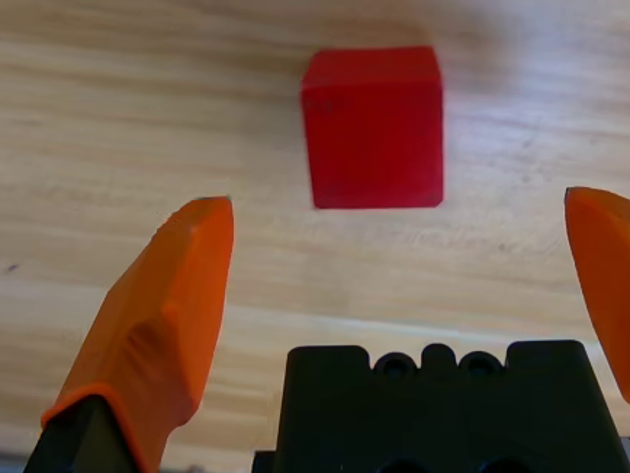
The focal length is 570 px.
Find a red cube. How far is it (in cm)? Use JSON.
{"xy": [370, 100], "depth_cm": 15.8}
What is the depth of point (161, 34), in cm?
19.3
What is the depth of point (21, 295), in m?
0.24
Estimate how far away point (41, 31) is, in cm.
19.4
